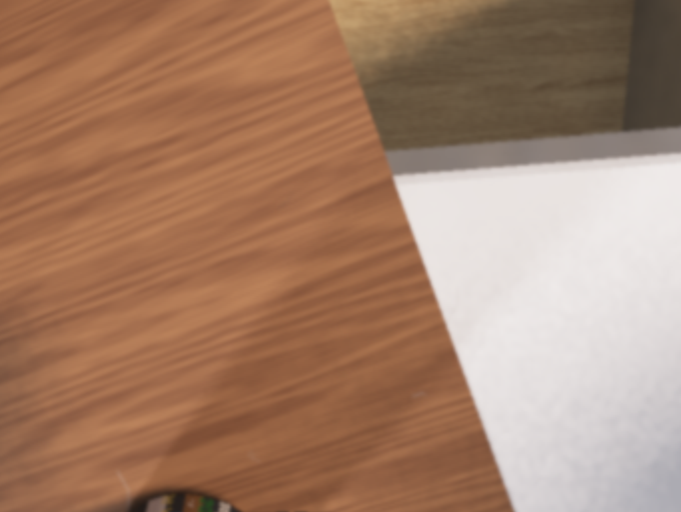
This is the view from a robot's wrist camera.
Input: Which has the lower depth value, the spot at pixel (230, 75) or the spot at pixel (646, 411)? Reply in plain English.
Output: Closer: the spot at pixel (230, 75)
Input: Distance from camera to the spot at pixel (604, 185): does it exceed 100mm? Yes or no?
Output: Yes
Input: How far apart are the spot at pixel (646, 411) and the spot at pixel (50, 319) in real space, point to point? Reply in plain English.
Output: 183mm
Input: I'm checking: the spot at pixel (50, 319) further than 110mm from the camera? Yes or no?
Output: Yes
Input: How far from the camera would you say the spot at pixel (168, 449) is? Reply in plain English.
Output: Around 272mm.
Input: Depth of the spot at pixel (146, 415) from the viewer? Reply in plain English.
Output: Roughly 267mm.
